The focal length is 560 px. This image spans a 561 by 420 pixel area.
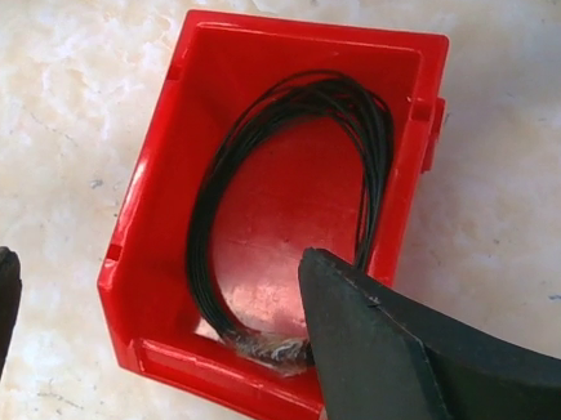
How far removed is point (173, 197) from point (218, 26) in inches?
3.41

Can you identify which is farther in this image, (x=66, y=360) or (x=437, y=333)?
(x=66, y=360)

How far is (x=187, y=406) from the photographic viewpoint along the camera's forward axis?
303mm

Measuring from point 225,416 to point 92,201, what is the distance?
0.151 m

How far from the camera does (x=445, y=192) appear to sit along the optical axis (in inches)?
11.96

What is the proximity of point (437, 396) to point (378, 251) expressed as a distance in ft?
0.474

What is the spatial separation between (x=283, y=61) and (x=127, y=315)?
14.3 centimetres

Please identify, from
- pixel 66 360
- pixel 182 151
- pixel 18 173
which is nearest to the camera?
pixel 182 151

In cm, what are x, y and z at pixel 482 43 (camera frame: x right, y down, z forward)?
(10.6, -9.0, 31.7)

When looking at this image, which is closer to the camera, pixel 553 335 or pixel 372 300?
pixel 372 300

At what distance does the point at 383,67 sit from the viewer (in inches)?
9.93

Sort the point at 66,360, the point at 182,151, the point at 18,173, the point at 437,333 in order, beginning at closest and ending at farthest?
the point at 437,333 → the point at 182,151 → the point at 66,360 → the point at 18,173

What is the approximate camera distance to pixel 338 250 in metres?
0.303

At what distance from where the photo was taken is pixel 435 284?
0.968ft

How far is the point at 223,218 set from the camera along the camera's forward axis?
0.319 meters

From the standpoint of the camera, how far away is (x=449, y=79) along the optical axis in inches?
12.42

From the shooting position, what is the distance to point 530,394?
0.062 m

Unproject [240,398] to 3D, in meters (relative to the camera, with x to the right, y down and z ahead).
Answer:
(-0.019, 0.087, 0.261)

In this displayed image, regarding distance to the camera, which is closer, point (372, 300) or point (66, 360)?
point (372, 300)

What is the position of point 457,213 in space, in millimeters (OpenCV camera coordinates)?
(86, 1, 301)

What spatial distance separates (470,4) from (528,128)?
0.251 ft

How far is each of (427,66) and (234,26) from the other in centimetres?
8.7

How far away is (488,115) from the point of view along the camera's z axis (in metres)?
0.308
